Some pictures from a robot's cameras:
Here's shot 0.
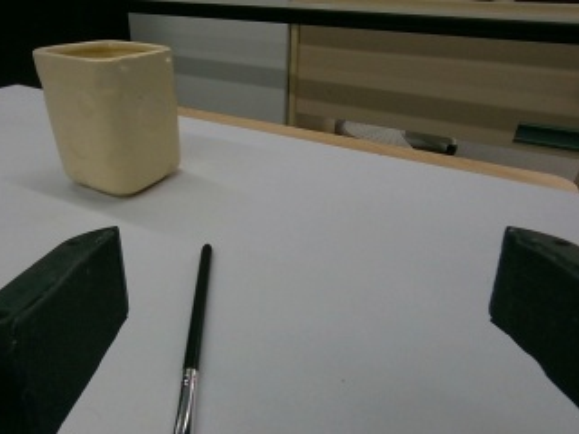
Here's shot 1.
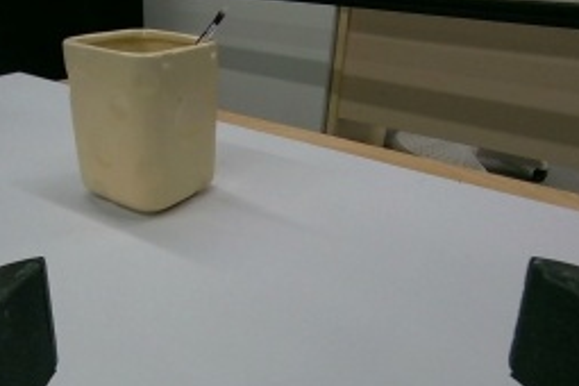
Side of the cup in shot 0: left.
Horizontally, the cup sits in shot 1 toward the left.
